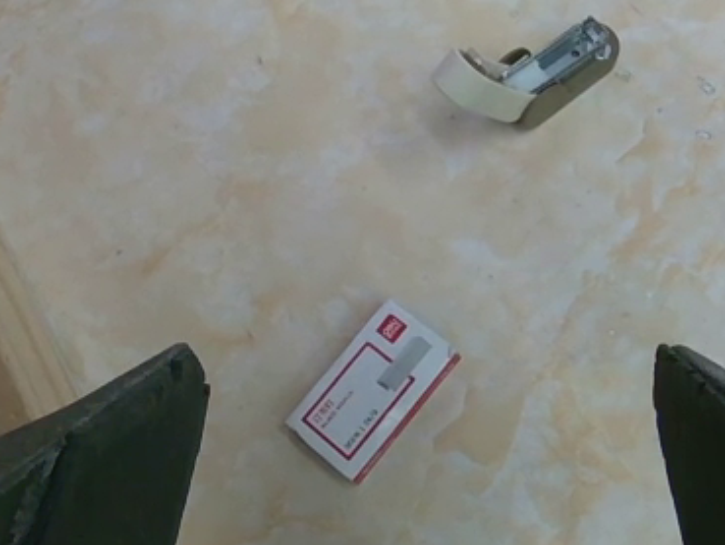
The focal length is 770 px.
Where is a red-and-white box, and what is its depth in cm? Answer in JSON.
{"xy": [395, 364], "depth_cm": 31.9}
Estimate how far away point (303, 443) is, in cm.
32.5
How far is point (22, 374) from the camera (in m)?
0.297
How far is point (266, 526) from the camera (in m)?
0.316
